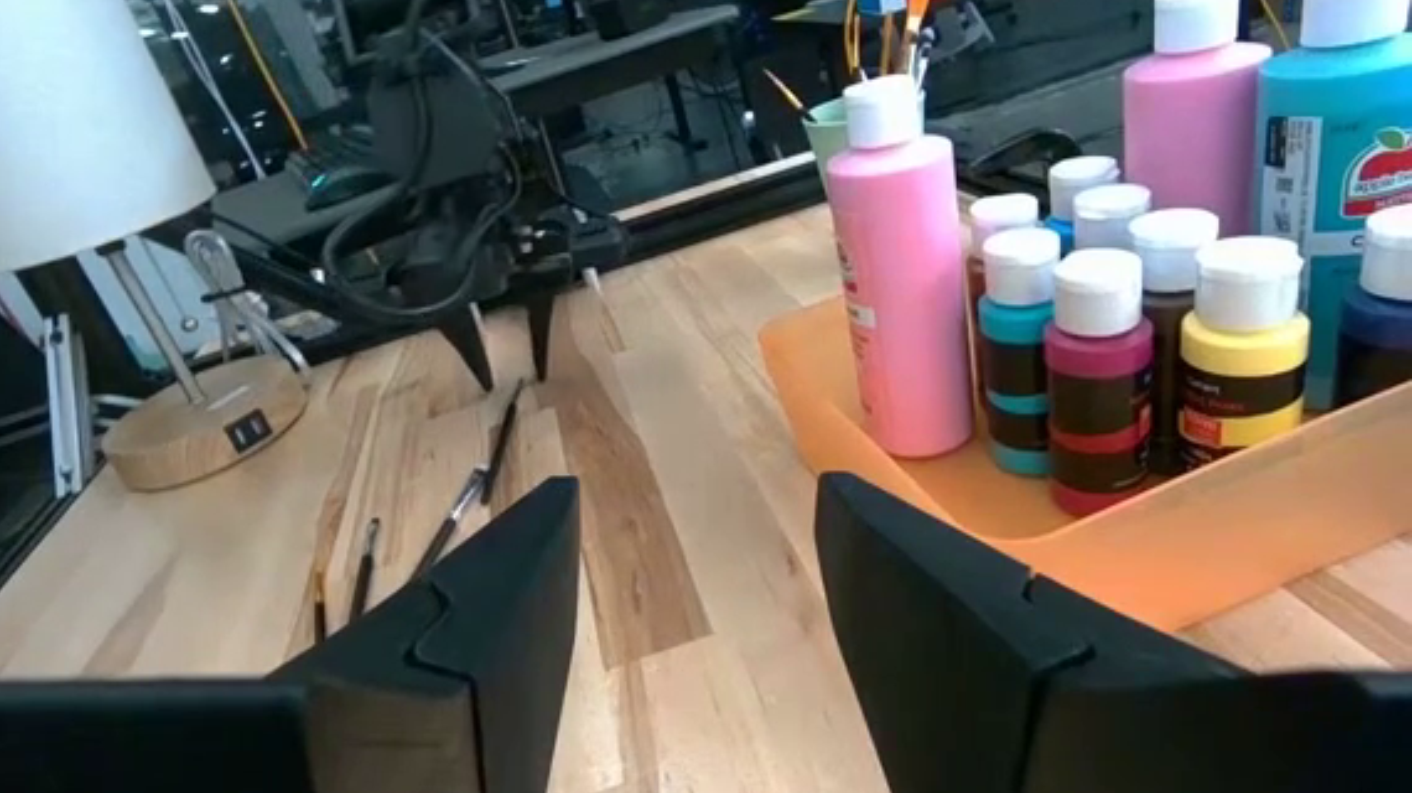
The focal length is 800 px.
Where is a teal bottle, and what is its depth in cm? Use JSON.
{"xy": [1019, 251], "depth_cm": 29.9}
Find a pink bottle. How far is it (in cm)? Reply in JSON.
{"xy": [893, 177], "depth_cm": 30.5}
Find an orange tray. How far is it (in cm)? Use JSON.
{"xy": [1299, 501], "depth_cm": 23.7}
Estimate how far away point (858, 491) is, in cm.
9.6
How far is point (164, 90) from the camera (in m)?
0.542
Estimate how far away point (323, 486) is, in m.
0.498
